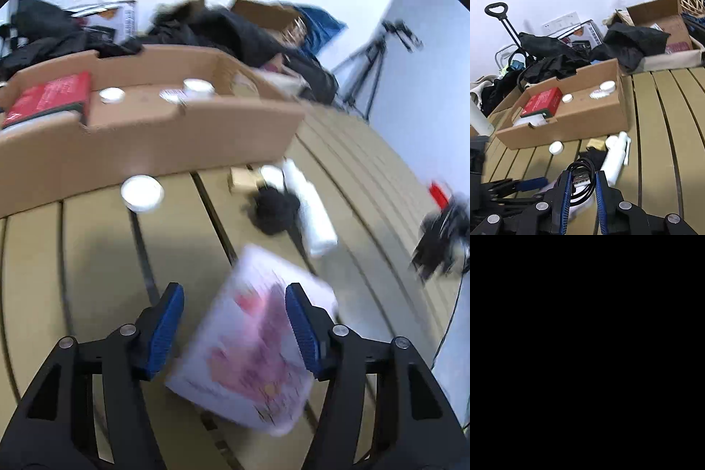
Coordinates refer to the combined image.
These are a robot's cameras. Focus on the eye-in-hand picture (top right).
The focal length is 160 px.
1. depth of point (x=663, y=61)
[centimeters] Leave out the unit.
44.8
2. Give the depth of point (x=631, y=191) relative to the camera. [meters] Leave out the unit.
0.207
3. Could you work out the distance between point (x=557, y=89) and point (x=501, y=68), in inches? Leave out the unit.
36.6
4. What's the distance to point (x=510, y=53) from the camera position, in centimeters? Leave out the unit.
104.2
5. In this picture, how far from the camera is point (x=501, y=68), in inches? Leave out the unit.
44.1
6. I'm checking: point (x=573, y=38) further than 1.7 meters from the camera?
Nope
